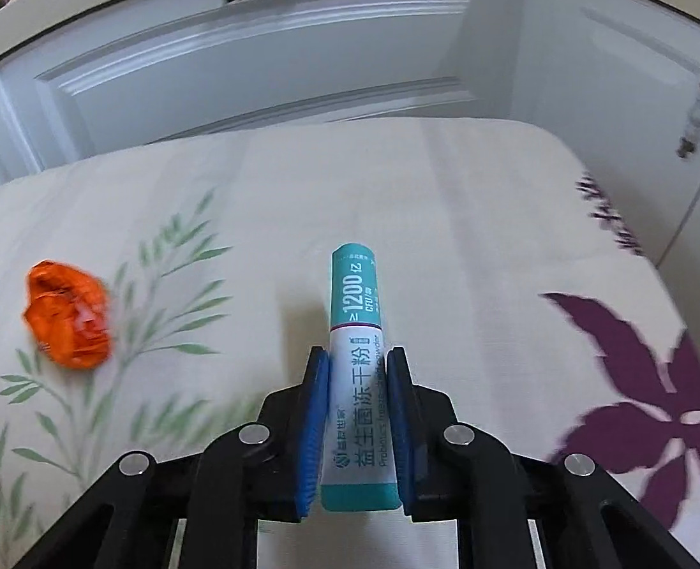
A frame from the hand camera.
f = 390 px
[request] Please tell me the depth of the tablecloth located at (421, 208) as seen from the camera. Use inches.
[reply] That's 7.9 in.
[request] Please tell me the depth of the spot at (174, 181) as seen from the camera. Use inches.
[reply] That's 9.3 in.
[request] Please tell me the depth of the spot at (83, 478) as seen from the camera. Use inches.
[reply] That's 4.6 in.
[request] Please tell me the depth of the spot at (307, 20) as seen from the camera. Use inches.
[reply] That's 17.1 in.
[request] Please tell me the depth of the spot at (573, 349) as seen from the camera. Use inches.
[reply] That's 5.6 in.
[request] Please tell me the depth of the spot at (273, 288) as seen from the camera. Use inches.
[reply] That's 6.8 in.
